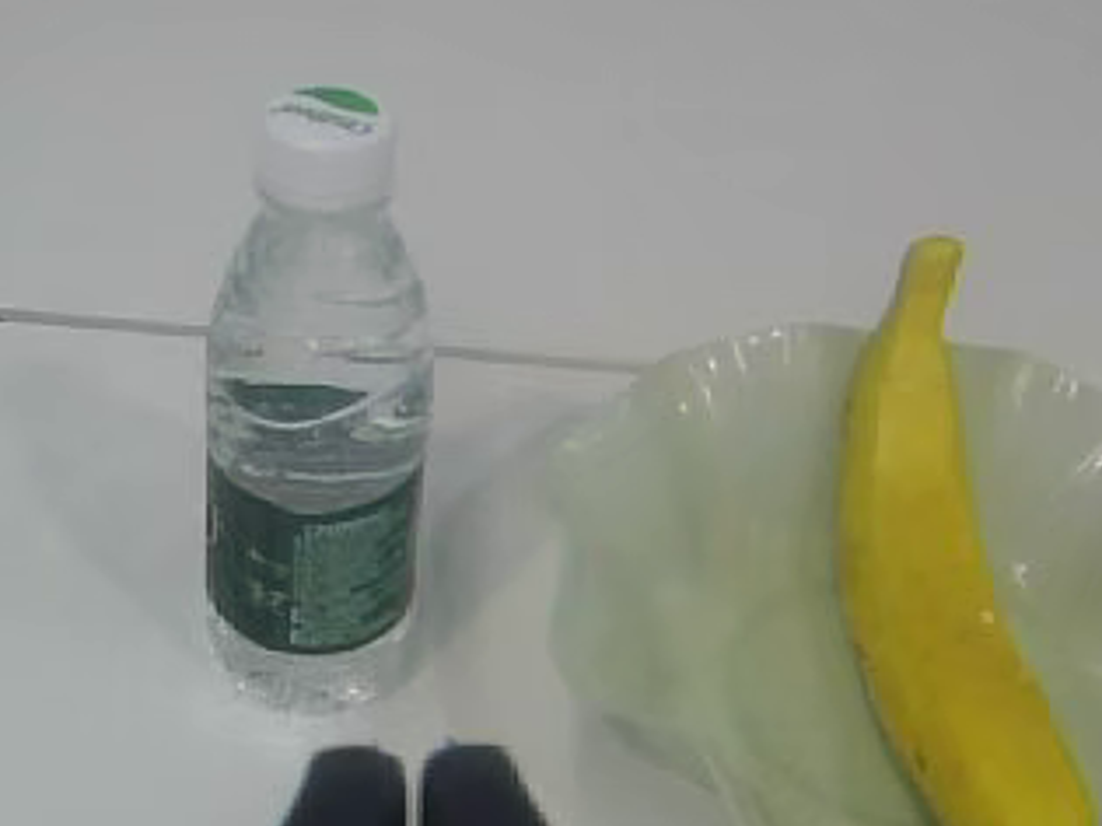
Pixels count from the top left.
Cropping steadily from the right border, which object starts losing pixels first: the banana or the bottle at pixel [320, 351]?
the banana

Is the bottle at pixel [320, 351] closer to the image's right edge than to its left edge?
no

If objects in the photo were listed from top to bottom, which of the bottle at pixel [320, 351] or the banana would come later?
the banana

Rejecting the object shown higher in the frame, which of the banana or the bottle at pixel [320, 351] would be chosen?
the banana

